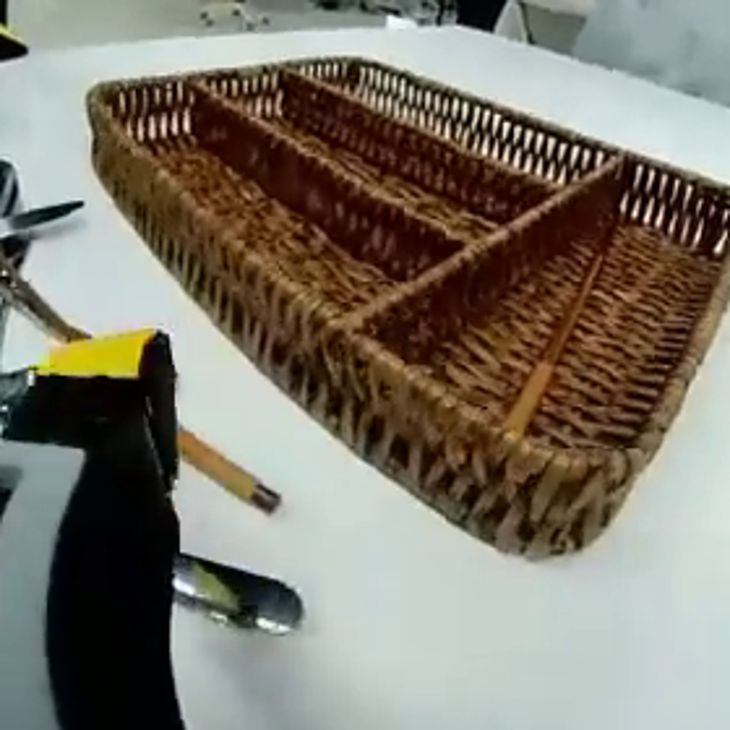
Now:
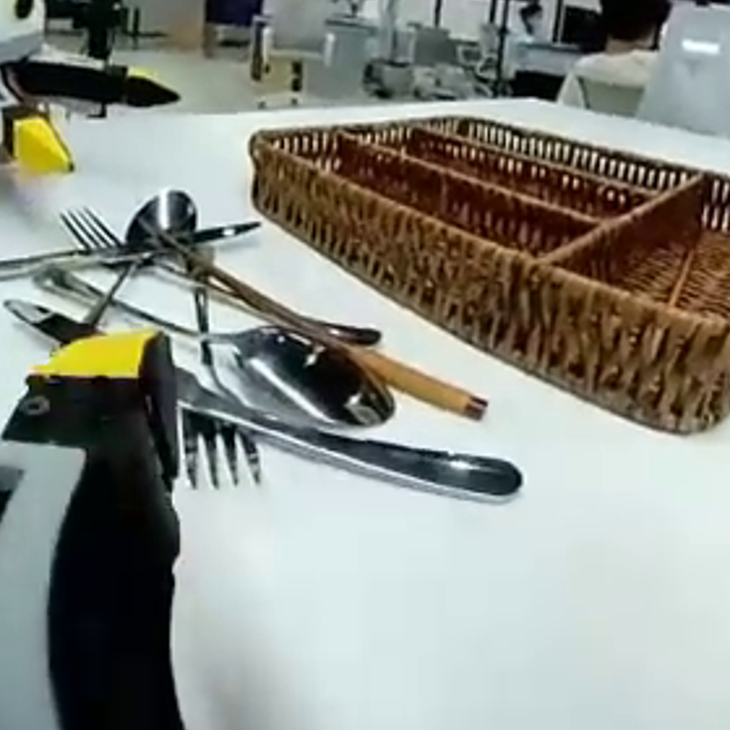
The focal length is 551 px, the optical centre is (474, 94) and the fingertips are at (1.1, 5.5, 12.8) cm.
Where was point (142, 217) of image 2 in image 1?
out of view
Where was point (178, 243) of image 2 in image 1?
out of view
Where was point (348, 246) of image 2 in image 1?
[164, 241]
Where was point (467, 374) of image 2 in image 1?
[260, 443]
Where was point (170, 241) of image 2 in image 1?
out of view
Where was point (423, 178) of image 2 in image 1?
[273, 149]
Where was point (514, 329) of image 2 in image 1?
[326, 391]
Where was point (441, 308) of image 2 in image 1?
[251, 338]
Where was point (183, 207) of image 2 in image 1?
[0, 187]
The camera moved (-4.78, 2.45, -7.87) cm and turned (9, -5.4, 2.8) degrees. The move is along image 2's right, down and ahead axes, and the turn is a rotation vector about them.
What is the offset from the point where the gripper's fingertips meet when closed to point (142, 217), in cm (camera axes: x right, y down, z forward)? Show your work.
Match in image 1: out of view, so can't triangulate
Depth by eye ~ 28.8 cm
Right of the camera ~ -20.5 cm
Down from the camera ~ 7.6 cm
Offset = (right, down, depth) - fingertips = (-20.5, 7.6, 28.8) - (1.1, 5.5, 12.8) = (-21.6, 2.1, 16.0) cm
Would the fingertips close on that exact spot? no
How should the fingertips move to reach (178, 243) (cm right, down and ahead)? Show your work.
Match in image 1: out of view, so can't triangulate
Depth by eye ~ 26.9 cm
Right of the camera ~ -16.6 cm
Down from the camera ~ 8.4 cm
Offset = (right, down, depth) - fingertips = (-16.6, 8.4, 26.9) - (1.1, 5.5, 12.8) = (-17.7, 2.9, 14.1) cm
Would the fingertips close on that exact spot? no
